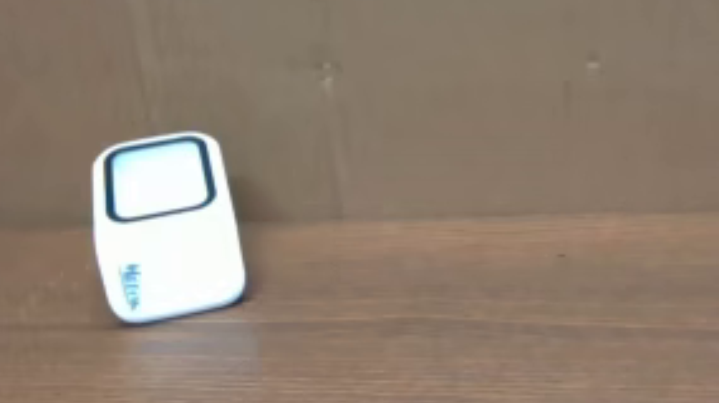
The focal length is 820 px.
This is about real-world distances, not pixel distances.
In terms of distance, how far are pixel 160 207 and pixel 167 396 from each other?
0.136 m

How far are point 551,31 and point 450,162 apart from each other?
122 millimetres

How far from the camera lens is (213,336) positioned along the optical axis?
0.508m

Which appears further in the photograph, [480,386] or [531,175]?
[531,175]

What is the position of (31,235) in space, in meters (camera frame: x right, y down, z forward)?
(-0.281, 0.030, 0.706)

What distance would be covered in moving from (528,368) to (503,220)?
20.1cm

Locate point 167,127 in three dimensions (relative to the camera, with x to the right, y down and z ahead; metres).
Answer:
(-0.155, -0.059, 0.670)

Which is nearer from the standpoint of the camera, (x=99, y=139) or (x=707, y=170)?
(x=707, y=170)

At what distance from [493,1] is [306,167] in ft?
0.635

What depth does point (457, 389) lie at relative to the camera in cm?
42.8

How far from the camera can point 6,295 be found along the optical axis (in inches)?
23.54

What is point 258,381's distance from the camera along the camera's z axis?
0.457 m

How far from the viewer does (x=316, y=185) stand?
0.661 m

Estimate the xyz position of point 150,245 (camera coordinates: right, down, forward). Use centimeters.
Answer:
(-13.2, 2.8, 51.9)

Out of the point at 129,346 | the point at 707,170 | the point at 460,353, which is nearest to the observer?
the point at 460,353

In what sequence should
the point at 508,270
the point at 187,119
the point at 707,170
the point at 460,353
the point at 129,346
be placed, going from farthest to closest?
the point at 187,119
the point at 707,170
the point at 508,270
the point at 129,346
the point at 460,353

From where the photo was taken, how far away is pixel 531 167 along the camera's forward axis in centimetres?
61.6

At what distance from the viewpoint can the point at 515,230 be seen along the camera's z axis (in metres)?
0.606

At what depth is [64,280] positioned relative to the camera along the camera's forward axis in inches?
24.01

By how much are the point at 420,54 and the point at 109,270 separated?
0.266m

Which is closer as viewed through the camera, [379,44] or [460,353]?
[460,353]

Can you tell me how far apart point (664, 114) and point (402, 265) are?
21.5 centimetres

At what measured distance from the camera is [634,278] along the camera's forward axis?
517mm
